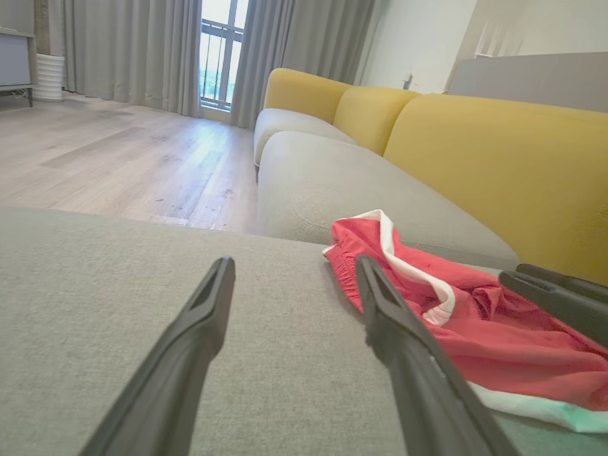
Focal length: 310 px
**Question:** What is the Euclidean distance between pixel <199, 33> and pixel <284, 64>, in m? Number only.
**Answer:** 0.90

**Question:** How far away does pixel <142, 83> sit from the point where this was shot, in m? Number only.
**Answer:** 3.21

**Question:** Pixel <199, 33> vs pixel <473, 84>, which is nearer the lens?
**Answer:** pixel <473, 84>

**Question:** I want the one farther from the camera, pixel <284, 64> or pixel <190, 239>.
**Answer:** pixel <284, 64>

